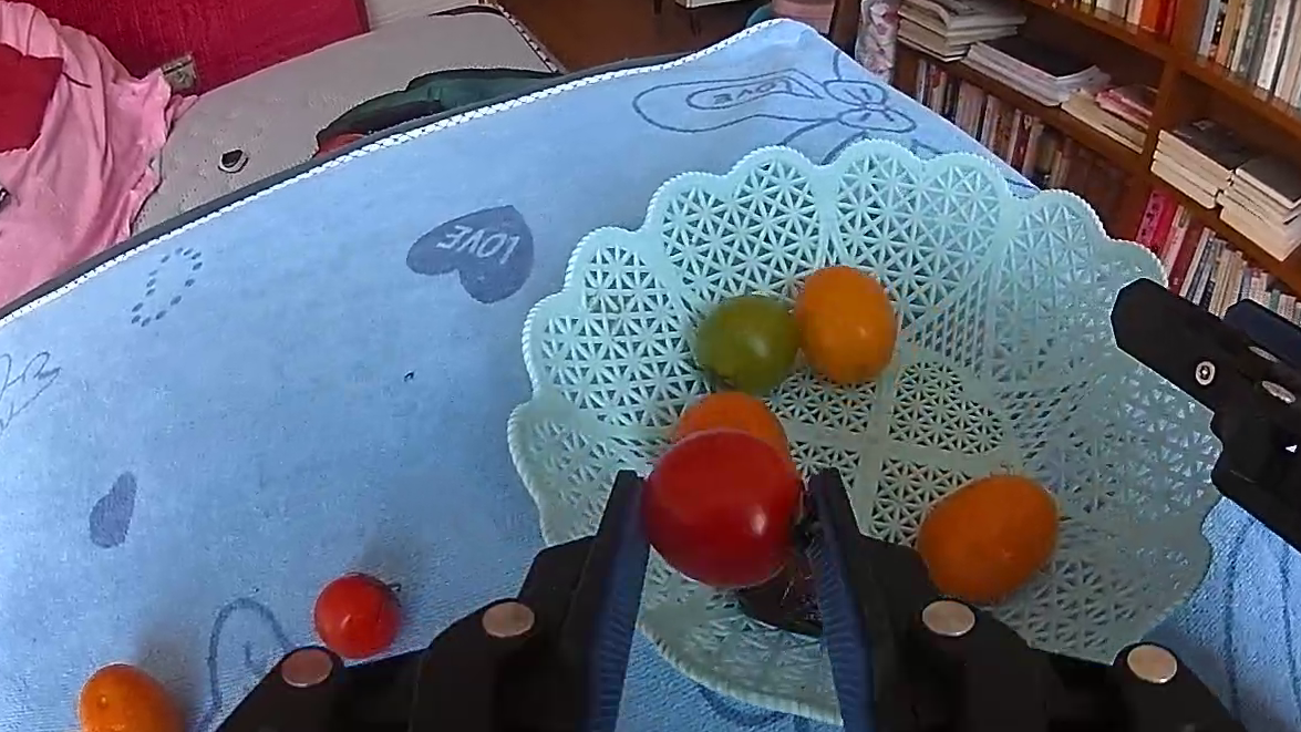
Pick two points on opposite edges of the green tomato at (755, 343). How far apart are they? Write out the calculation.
Physical span ≈ 3.6 cm
Opposite edges: (697, 329), (799, 355)
Span in the image = √((799 − 697)² + (355 − 329)²) = 105 px
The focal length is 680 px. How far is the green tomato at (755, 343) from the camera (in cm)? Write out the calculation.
Distance from the camera = focal length × physical span / span in the image = 680 × 3.6 / 105 = 23.3 cm
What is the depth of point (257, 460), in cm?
22.1
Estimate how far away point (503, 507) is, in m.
0.215
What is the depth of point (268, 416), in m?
0.238
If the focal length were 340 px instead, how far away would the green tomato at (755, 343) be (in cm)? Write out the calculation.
Distance from the camera = focal length × physical span / span in the image = 340 × 3.6 / 105 = 11.7 cm
